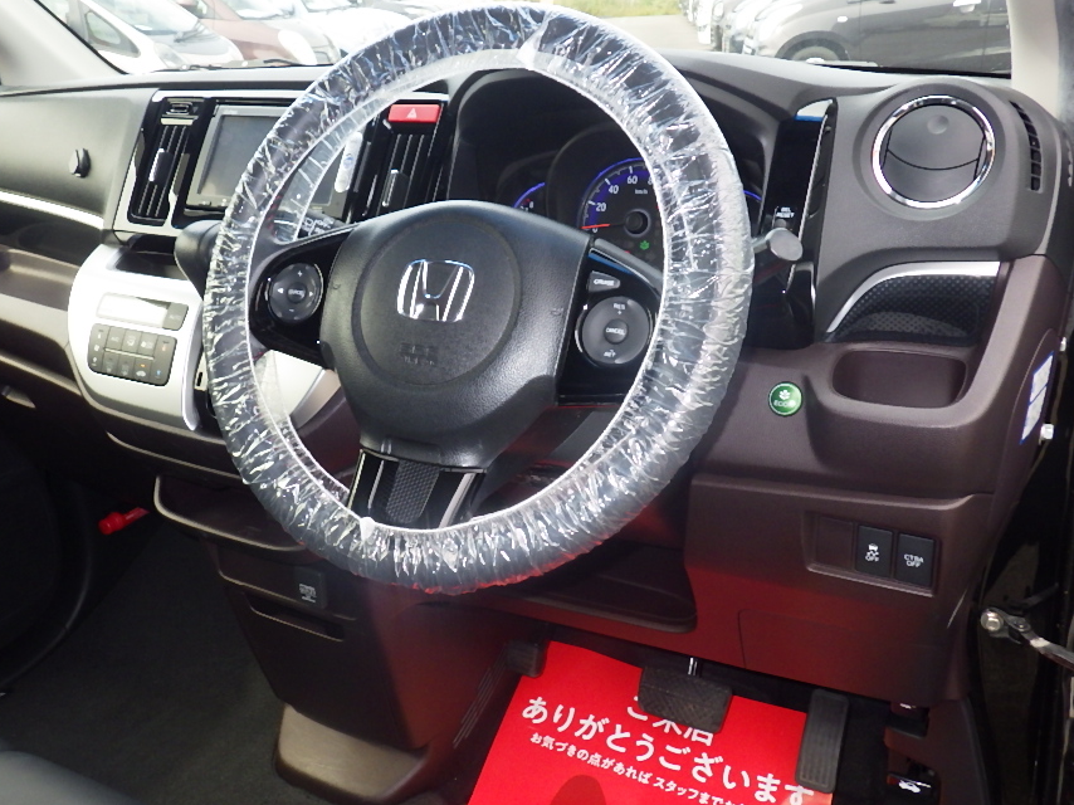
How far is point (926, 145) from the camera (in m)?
0.779
